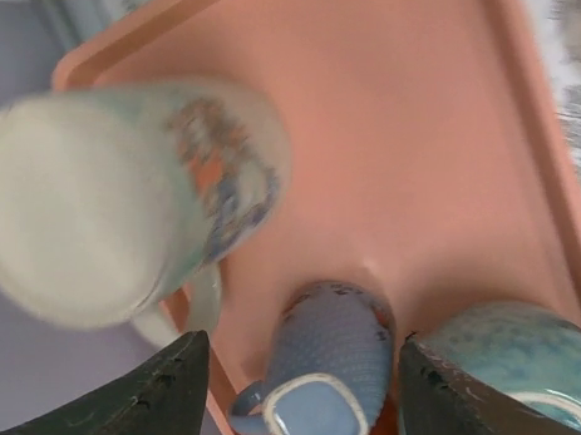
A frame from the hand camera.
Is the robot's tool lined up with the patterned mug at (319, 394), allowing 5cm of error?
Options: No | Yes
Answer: No
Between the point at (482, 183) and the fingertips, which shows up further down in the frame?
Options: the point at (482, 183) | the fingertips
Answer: the fingertips
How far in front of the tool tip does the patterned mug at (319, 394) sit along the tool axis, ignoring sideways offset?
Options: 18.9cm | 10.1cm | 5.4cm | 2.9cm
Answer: 2.9cm
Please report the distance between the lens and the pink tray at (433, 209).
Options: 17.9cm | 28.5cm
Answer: 28.5cm
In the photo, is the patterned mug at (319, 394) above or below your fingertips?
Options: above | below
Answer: below
